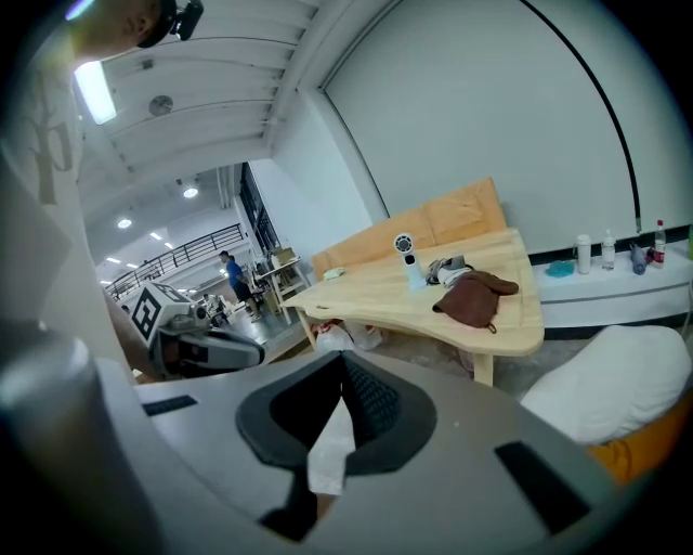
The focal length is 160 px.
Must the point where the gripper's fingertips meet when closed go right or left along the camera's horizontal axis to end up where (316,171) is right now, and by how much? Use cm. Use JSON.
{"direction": "left", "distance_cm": 28.3}

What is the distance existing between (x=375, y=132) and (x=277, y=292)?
6.751 ft

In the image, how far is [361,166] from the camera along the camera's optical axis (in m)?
1.319

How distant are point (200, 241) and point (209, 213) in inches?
48.17

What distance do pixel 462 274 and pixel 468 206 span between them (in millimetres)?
631

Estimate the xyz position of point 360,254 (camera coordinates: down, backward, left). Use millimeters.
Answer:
(-162, -1493, -143)

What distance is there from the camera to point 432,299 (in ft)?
1.274

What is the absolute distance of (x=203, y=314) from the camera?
0.667 feet

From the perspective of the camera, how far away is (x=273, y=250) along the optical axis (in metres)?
2.236

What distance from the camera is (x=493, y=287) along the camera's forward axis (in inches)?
10.18

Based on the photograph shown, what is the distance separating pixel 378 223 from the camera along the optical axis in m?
1.216

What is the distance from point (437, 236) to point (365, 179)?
0.827 metres

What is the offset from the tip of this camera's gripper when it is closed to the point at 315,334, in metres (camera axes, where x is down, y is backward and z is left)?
(0.449, -1.144, 0.224)

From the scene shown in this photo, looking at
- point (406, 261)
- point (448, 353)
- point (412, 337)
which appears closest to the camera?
point (406, 261)

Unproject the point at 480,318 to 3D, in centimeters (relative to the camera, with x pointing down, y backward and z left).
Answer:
(8.1, -23.2, -23.7)

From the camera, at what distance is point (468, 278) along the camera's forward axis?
314mm

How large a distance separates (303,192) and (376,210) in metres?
1.061

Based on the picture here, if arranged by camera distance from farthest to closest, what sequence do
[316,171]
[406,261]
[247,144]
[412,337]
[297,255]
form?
[297,255] → [247,144] → [316,171] → [412,337] → [406,261]

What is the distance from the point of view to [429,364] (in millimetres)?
970

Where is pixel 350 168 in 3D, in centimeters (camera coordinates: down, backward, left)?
(-87.5, -125.2, -5.0)

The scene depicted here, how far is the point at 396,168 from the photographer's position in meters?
1.143

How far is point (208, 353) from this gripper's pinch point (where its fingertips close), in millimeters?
165

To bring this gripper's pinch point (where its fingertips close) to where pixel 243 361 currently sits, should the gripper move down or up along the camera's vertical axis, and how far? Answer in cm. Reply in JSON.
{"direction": "down", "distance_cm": 5.6}

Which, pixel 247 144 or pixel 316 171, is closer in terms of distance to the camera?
pixel 316 171

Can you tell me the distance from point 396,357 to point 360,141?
6.195 feet

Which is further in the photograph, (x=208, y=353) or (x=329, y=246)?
(x=329, y=246)

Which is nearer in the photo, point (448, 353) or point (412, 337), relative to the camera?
point (448, 353)
